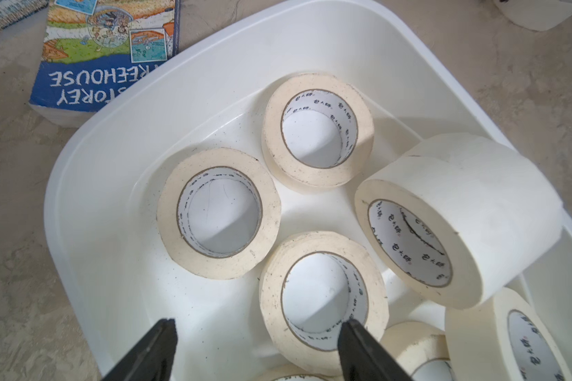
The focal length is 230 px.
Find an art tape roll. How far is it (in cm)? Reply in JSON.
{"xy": [219, 212], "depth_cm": 24.6}
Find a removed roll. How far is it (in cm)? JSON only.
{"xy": [512, 371], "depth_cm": 16.4}
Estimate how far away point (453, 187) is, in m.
0.16
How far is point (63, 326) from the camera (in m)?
0.23
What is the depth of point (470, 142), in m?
0.17
